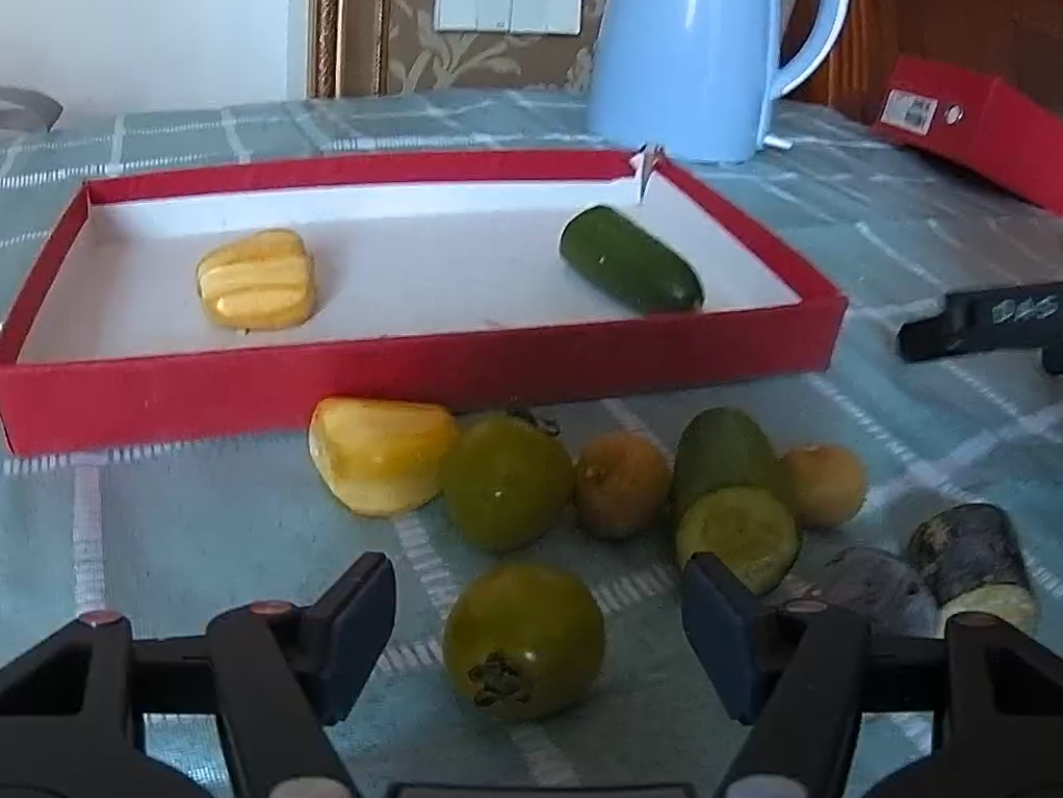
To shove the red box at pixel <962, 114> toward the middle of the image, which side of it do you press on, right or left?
right
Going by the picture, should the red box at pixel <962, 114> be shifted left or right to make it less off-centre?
left
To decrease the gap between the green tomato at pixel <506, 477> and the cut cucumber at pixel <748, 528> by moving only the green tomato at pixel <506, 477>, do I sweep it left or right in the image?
right
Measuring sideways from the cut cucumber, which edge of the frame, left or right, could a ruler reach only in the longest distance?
left
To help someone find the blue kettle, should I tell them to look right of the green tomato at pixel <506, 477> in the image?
yes
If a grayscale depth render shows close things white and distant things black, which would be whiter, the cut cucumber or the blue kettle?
the cut cucumber
